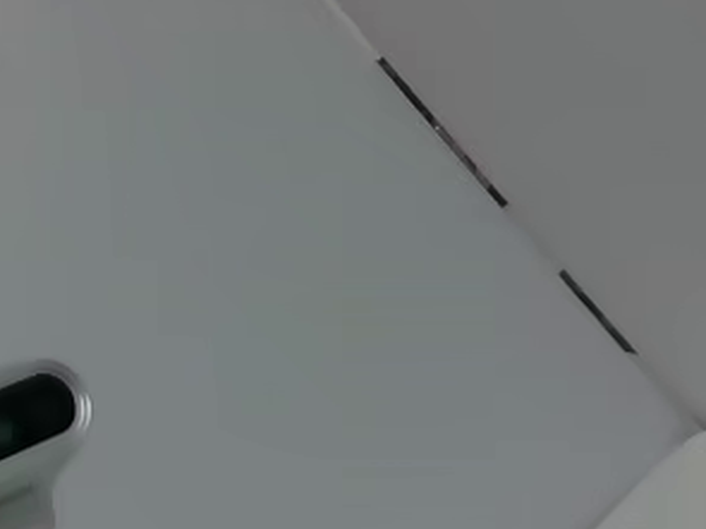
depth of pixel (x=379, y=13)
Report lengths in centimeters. Somewhere near 79 cm.
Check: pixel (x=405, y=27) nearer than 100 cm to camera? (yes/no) yes
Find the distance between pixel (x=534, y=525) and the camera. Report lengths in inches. That's 33 in.
